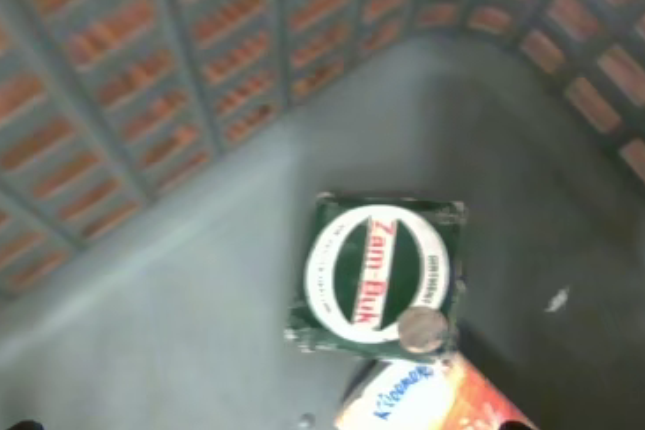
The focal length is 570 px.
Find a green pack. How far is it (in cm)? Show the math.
Location: (383, 270)
Edge pixels: (301, 271), (463, 284)
Size in the image = √((463 − 301)² + (284 − 271)²) = 163 px
Physical size ≈ 6.2 cm
Distance = focal length × physical size / size in the image = 570 × 6.2 / 163 = 21.7 cm
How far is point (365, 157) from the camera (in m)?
0.265
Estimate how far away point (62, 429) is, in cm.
24.7
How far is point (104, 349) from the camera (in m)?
0.252
